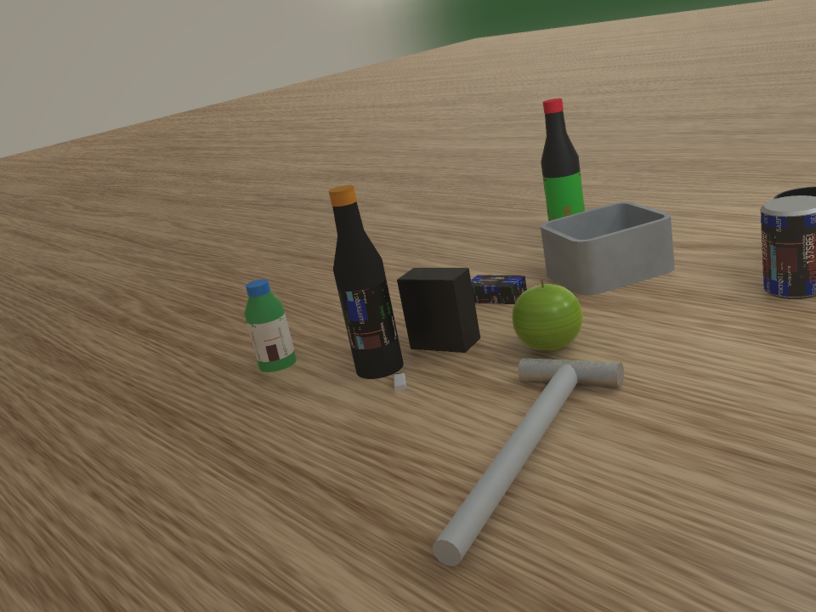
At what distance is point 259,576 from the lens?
694 millimetres

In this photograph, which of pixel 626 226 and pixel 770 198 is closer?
pixel 626 226

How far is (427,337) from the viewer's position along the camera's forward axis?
106.1cm

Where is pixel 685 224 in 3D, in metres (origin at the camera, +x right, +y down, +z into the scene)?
(0.448, -0.131, 1.351)

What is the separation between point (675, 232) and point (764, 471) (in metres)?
0.685

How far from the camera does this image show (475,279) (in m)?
1.211

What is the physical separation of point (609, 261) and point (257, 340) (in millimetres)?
480

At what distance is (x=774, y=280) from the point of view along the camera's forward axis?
1.013 metres

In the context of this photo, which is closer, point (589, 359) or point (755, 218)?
point (589, 359)

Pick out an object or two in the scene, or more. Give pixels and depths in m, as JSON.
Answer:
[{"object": "hammer", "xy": [520, 445], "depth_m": 0.767}, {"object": "bottle", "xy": [560, 166], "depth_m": 1.312}]

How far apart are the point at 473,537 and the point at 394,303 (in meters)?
0.624

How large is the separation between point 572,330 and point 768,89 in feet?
5.594

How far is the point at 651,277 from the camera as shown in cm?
115.9

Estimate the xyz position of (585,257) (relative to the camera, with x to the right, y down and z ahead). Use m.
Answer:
(0.238, -0.066, 1.124)

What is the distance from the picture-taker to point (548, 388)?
0.856 metres

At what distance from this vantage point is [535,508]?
0.712 m

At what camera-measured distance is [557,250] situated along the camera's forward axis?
1.182m

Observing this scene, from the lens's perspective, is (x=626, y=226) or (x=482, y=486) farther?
(x=626, y=226)
